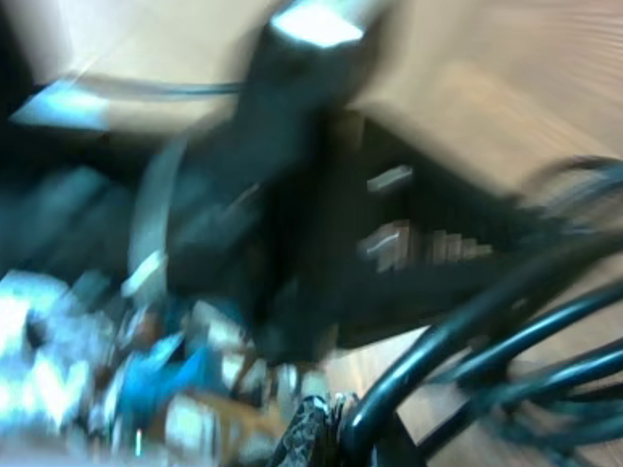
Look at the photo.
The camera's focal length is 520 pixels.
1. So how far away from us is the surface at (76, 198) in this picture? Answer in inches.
5.7in
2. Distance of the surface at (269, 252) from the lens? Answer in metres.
0.138m
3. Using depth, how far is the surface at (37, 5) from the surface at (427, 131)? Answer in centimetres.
56.4cm
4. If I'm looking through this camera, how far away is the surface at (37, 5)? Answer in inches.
29.4in
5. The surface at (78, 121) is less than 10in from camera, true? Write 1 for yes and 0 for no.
1
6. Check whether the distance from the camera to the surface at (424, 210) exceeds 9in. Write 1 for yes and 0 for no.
0
